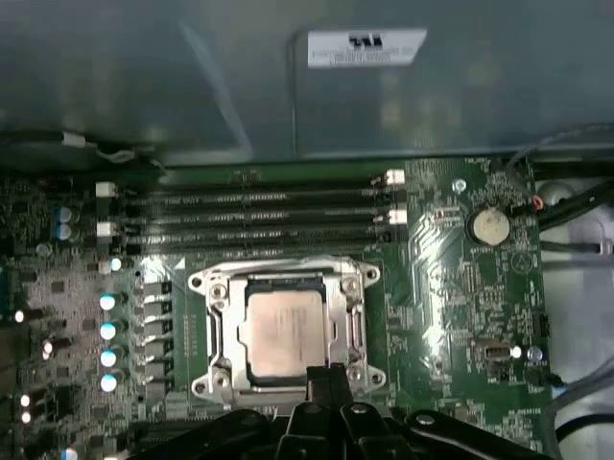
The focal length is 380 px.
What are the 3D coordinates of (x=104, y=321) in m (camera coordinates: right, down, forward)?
(-0.107, 0.047, 0.201)

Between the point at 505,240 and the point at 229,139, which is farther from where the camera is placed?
the point at 505,240

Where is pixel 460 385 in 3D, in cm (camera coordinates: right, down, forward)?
(8.4, 8.2, 20.4)

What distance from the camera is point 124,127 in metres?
0.159

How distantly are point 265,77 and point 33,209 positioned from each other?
0.544ft

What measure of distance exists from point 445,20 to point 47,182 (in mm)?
196

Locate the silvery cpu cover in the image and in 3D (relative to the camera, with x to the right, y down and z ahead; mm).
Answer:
(219, 327), at (-45, 49, 198)

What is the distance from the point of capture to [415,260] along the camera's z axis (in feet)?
0.682

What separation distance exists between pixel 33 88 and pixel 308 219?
129 millimetres

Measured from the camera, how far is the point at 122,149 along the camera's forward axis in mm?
185

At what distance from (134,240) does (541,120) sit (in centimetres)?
20.4

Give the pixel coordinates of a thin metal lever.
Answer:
(289, 264)

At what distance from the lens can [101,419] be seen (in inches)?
7.79

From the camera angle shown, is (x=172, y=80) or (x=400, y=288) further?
(x=400, y=288)

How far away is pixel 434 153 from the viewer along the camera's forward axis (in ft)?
0.686

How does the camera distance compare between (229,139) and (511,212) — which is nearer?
(229,139)

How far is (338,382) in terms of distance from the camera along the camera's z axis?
0.138m

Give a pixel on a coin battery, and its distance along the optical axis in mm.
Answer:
[489, 225], 204 mm

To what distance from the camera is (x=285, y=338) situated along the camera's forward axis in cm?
19.5

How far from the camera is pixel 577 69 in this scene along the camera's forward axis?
11.9 cm
